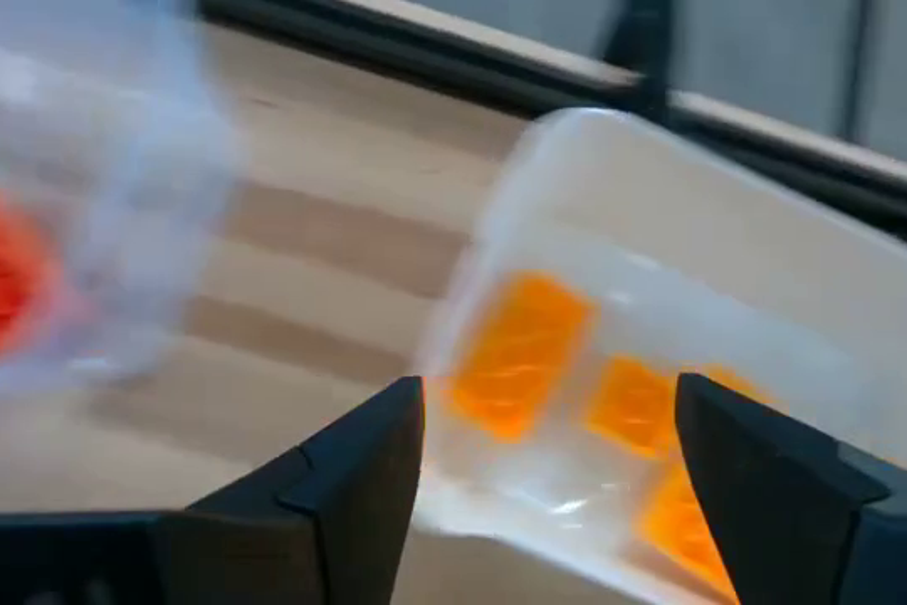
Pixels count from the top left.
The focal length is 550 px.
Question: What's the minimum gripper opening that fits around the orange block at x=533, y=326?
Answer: 4.2 centimeters.

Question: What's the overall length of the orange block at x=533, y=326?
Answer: 6.8 centimeters.

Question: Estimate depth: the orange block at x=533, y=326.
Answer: 22.8 centimeters.

